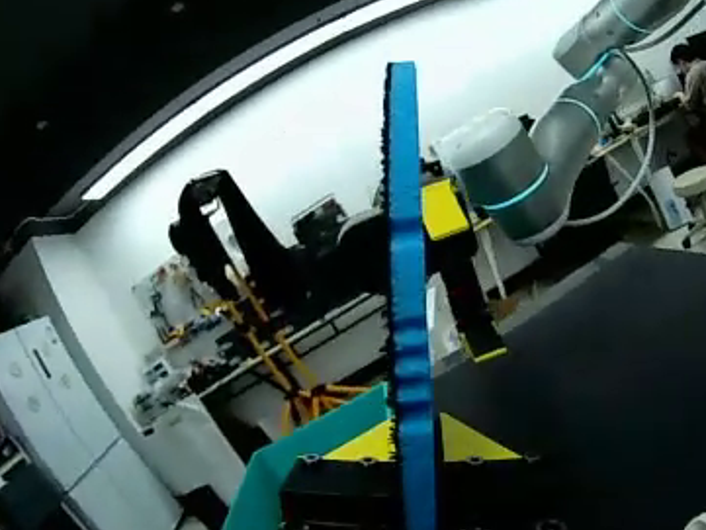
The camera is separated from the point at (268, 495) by 64.6 centimetres.
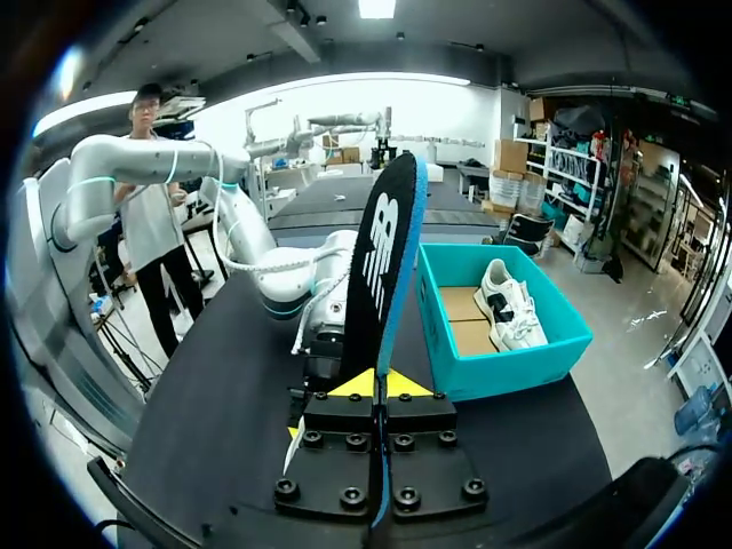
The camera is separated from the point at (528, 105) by 308.4 centimetres.
